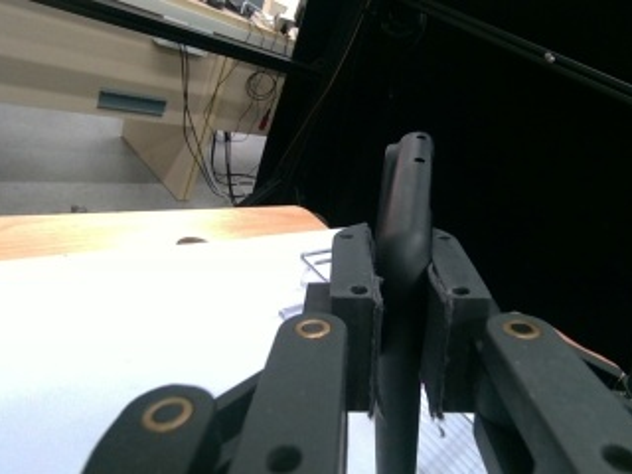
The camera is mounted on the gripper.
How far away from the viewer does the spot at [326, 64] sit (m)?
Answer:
Roughly 1.402 metres from the viewpoint.
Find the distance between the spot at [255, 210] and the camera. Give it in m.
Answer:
Somewhere near 0.657 metres.
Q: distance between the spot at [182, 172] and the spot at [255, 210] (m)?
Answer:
~1.226 metres
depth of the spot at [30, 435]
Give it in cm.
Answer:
I'd estimate 26.8 centimetres.
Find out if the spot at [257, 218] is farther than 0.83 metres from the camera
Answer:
Nope.
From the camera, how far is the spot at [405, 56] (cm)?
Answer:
It's 133.9 centimetres away.
